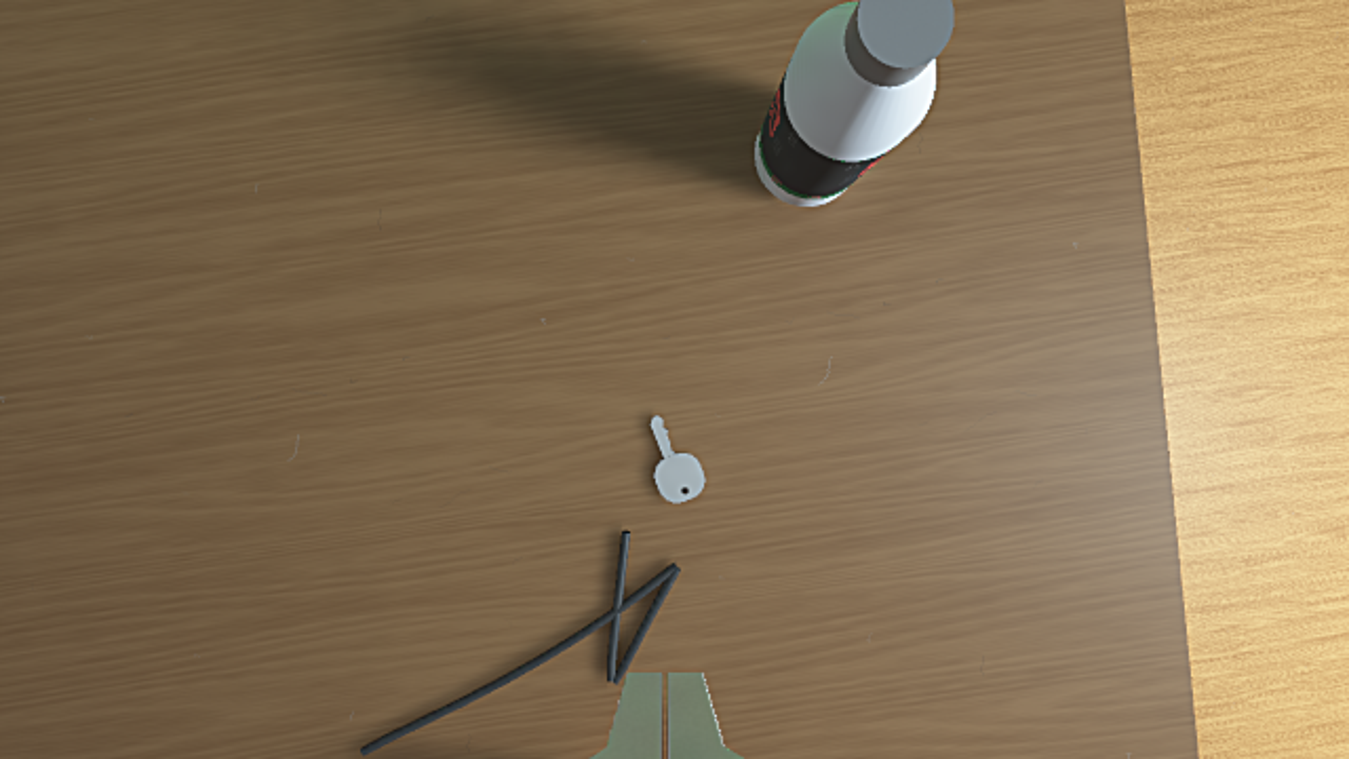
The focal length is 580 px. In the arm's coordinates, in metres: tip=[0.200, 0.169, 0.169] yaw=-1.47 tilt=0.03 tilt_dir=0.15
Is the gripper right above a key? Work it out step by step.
Key: at (675, 469)
Spot straight below the gripper: (664, 482)
Error right in the picture ≈ 0.006 m
Error up in the picture ≈ 0.006 m
Picture right, in the arm's axes = (cos(yaw), sin(yaw)) = (cos(-1.47), sin(-1.47)) = (0.101, -0.995)
Picture up, in the arm's axes = (-sin(yaw), cos(yaw)) = (0.995, 0.101)
Move = error right × picture right + error up × picture up = 0.006 × (0.101, -0.995) + 0.006 × (0.995, 0.101) = (0.007, -0.005) m
Goal = tip + move = (0.200, 0.169) + (0.007, -0.005) = (0.207, 0.164) m
Length of the move = √(0.007² + (-0.005)²) = 0.009 m
Lined up (within 0.02 m)? 0.009 < 0.02, so yes
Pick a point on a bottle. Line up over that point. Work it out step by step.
Bottle: at (850, 95)
Spot straight below the gripper: (664, 482)
Error right in the picture ≈ 0.064 m
Error up in the picture ≈ 0.157 m
Picture right, in the arm's axes = (cos(yaw), sin(yaw)) = (cos(-1.47), sin(-1.47)) = (0.101, -0.995)
Picture up, in the arm's axes = (-sin(yaw), cos(yaw)) = (0.995, 0.101)
Move = error right × picture right + error up × picture up = 0.064 × (0.101, -0.995) + 0.157 × (0.995, 0.101) = (0.163, -0.048) m
Goal = tip + move = (0.200, 0.169) + (0.163, -0.048) = (0.363, 0.121) m
Length of the move = √(0.163² + (-0.048)²) = 0.170 m
Already lined up (within 0.02 m)? 0.170 ≥ 0.02, so no
